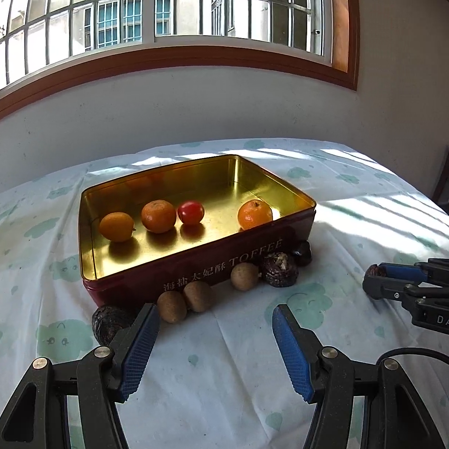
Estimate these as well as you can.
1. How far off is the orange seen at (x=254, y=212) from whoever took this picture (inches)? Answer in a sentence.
From where the picture was taken, the orange seen at (x=254, y=212) is about 9.5 inches away.
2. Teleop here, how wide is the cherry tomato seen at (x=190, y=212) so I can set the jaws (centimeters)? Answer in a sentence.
A grasp on the cherry tomato seen at (x=190, y=212) requires a jaw opening of about 3.1 centimeters.
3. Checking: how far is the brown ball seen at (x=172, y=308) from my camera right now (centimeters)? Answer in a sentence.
In this image, the depth of the brown ball seen at (x=172, y=308) is roughly 16.5 centimeters.
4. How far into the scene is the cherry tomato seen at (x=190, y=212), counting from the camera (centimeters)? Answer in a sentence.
The cherry tomato seen at (x=190, y=212) lies at roughly 25.6 centimeters from the camera.
